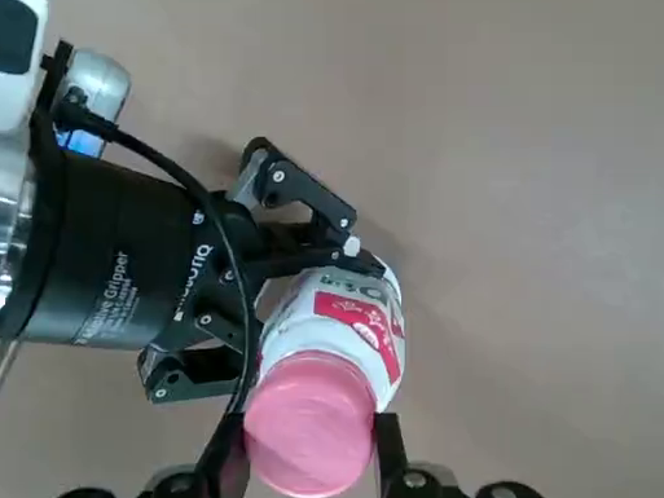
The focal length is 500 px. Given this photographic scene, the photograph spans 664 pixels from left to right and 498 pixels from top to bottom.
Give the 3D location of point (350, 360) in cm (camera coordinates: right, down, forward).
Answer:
(0.6, 3.6, 16.3)

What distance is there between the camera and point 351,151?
33.1 centimetres

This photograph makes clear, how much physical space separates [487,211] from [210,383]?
7.99 inches

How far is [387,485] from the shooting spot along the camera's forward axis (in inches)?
4.27

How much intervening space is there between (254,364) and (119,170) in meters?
0.090

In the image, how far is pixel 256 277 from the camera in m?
0.233

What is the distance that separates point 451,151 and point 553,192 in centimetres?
7.2

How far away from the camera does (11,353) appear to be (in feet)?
0.674

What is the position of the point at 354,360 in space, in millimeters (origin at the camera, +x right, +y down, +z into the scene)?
(7, 37, 166)

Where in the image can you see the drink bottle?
[352, 321]

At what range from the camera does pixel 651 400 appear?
334 millimetres

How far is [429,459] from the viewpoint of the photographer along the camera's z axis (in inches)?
13.72

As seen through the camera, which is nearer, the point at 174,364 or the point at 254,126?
the point at 174,364

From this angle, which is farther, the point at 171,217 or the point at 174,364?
the point at 174,364

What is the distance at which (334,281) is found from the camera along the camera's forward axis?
8.91 inches

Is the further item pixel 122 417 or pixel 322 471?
pixel 122 417

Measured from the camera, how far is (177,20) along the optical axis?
33.0cm

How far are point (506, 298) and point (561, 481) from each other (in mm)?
138
